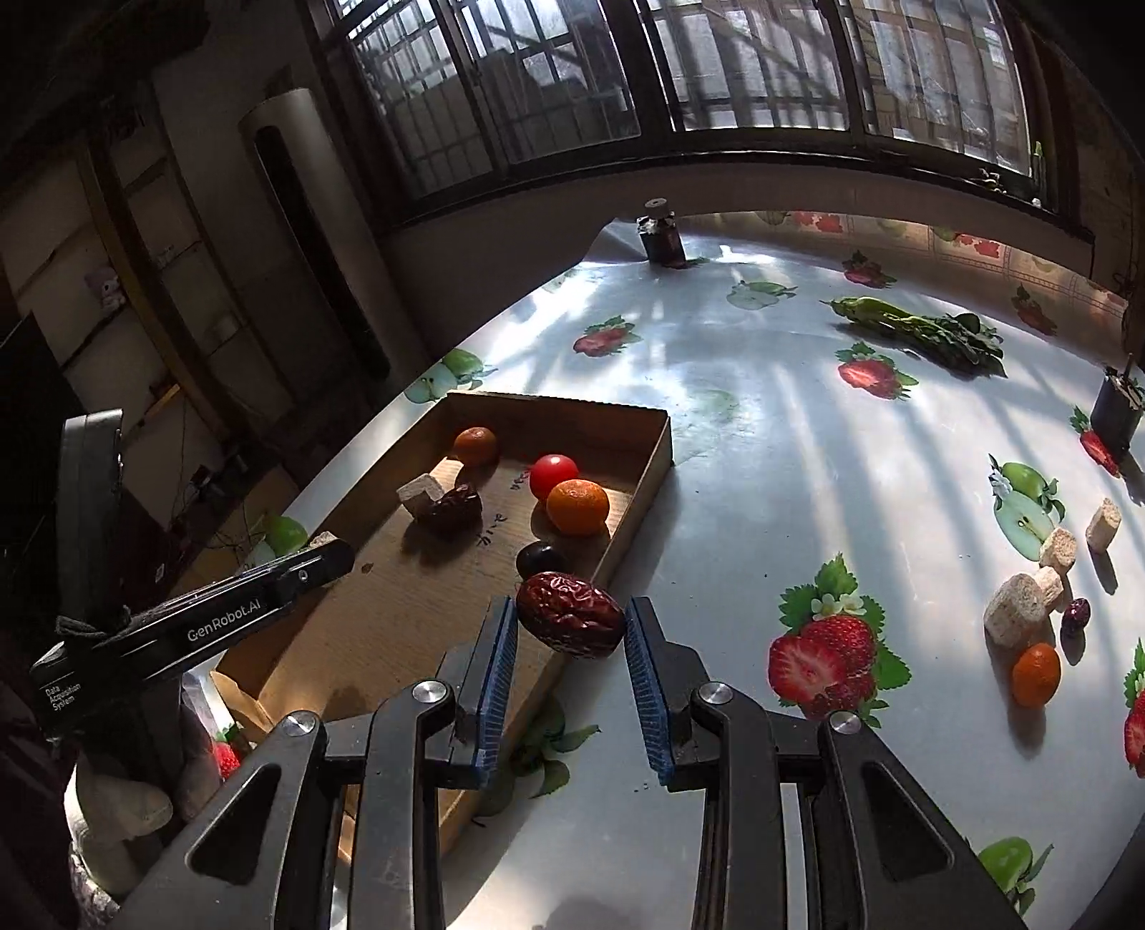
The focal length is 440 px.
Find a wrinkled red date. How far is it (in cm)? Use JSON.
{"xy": [571, 621], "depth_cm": 11.1}
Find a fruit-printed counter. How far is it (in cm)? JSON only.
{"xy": [752, 466], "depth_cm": 26.2}
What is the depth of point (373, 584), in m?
0.276
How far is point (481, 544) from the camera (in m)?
0.274
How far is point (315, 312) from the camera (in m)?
1.586
